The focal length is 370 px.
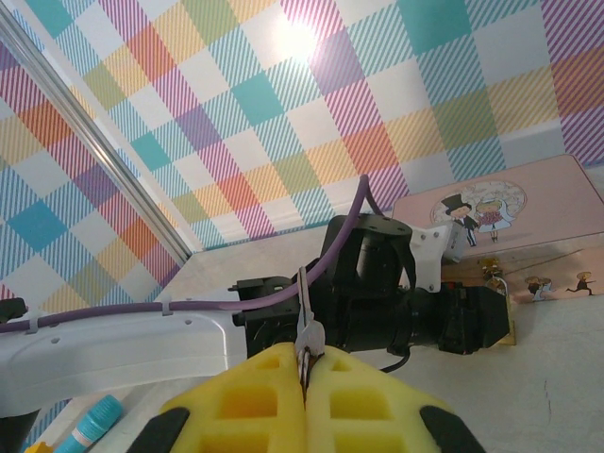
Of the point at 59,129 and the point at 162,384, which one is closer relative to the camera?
the point at 162,384

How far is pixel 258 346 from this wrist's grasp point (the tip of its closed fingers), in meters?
0.20

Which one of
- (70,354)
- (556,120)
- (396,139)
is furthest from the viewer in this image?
(396,139)

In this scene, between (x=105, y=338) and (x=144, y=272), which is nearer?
(x=105, y=338)

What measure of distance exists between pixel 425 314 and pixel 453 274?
106mm

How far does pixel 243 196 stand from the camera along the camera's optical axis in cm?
90.9

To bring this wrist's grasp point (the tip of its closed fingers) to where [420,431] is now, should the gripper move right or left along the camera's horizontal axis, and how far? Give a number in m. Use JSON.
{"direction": "right", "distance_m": 0.017}

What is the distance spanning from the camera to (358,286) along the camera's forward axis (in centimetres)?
31.2

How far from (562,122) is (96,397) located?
94.6cm

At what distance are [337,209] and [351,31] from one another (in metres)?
0.36

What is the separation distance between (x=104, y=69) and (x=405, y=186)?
71.1 cm

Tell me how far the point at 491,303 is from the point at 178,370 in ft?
0.96

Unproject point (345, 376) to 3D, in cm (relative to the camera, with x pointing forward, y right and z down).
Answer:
(7.5, 1.0, 3.0)

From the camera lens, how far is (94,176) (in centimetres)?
93.9

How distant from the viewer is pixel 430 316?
0.35 meters

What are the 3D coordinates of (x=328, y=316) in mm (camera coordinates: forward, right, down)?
(310, 26, 74)

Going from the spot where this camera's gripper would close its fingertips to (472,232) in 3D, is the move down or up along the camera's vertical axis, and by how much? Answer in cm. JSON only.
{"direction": "up", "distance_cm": 2.9}

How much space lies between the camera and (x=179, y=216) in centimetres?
103.5

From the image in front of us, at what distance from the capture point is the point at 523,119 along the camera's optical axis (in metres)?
0.60

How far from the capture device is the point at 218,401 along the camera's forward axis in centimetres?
6.7

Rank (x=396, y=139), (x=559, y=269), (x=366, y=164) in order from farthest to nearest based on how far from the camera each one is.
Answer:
(x=366, y=164), (x=396, y=139), (x=559, y=269)

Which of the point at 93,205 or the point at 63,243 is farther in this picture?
the point at 93,205

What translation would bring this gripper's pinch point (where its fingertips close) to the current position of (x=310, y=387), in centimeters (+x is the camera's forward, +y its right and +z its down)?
(-2.2, 0.1, -0.4)

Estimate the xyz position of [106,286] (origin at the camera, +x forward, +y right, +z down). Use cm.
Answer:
(91.0, -47.3, 14.4)

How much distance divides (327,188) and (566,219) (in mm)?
481

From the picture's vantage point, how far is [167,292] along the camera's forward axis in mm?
929

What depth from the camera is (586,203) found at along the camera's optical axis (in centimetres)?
39.7
